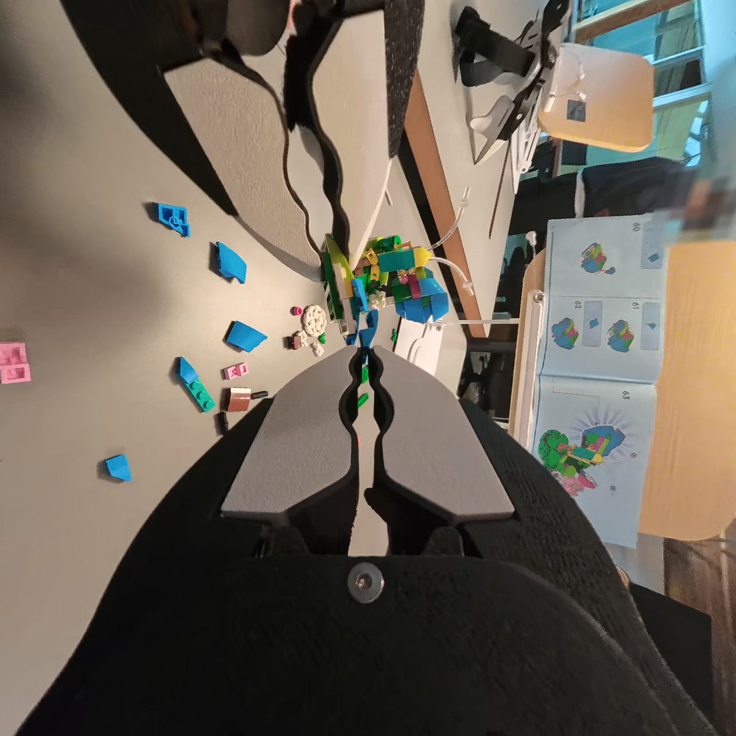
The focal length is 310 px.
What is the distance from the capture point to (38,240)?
13.2 cm

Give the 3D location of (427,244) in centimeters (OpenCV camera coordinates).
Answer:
(9.4, -19.4, 48.6)

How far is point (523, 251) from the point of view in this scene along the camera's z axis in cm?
269.7

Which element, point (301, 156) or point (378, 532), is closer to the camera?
point (301, 156)

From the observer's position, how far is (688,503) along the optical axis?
1.147 ft

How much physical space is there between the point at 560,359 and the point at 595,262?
0.402ft

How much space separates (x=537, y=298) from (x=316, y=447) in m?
0.382

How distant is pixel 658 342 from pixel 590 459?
0.502 ft

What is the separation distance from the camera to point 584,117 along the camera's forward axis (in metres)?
0.666

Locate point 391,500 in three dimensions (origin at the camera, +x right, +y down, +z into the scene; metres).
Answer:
(0.005, 0.030, 0.071)

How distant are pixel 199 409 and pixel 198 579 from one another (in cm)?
16.5

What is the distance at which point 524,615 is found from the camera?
0.046m

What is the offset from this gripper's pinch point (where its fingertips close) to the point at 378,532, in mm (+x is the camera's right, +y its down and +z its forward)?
(15, 240, 291)

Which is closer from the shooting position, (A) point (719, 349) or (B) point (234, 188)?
(B) point (234, 188)

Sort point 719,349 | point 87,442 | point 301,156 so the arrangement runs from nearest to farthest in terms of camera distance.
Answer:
point 87,442 → point 301,156 → point 719,349

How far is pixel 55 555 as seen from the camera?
0.146 meters

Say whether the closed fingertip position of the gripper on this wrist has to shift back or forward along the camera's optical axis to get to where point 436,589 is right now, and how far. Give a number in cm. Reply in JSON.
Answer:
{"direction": "back", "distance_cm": 9.6}

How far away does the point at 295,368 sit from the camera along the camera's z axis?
0.269 meters

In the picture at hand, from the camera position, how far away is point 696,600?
2.770 meters

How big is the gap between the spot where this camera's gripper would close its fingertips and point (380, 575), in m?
0.103

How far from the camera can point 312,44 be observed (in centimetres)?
9.3

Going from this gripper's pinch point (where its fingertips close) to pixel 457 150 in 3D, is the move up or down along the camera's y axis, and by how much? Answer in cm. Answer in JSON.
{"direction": "up", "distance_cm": 29.4}

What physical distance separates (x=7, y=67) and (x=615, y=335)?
49.6 centimetres

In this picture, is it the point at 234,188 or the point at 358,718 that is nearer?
the point at 358,718

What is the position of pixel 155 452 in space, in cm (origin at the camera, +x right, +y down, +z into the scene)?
(-12.3, 4.9, 17.8)

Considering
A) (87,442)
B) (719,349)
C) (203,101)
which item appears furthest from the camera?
(719,349)

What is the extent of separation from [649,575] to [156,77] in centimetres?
417.5
